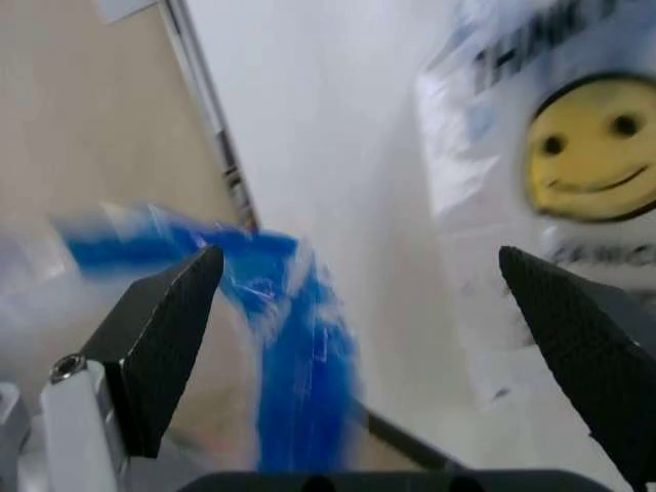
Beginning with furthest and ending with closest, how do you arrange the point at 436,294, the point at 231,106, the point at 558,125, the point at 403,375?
the point at 231,106, the point at 403,375, the point at 436,294, the point at 558,125

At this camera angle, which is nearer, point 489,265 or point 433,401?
point 489,265

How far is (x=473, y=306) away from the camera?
1.091 feet

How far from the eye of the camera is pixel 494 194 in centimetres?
29.0

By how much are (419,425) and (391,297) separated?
0.655 feet

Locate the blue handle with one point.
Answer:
(297, 338)

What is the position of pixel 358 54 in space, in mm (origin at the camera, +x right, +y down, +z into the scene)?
(44, -190, 436)

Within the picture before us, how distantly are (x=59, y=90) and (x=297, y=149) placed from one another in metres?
1.599

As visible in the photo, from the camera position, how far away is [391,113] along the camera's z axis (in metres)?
0.424

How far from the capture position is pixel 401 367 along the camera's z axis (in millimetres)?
592

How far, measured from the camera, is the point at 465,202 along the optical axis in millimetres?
308

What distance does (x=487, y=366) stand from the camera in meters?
0.351

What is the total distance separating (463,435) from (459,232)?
1.031ft

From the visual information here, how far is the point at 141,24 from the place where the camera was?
180.4cm

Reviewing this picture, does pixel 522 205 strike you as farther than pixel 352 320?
No

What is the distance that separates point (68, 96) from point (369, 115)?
1782 mm

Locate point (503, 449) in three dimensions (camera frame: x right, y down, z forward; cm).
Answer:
(24.8, 21.0, 45.6)

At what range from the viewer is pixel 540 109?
0.892ft
